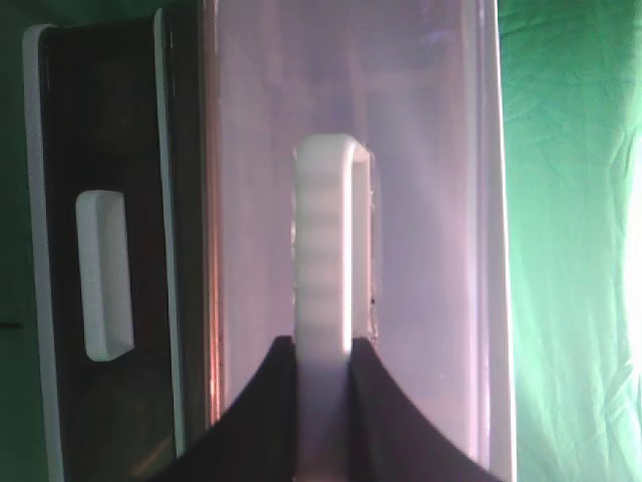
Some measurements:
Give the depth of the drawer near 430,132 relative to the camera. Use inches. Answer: 11.0 inches.
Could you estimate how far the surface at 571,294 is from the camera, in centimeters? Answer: 45.6 centimeters.
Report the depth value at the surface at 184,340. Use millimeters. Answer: 313 millimeters.
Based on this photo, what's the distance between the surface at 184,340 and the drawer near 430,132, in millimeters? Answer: 198 millimeters.
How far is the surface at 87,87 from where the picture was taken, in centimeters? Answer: 32.7 centimeters.
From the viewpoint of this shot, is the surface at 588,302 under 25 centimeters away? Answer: No.
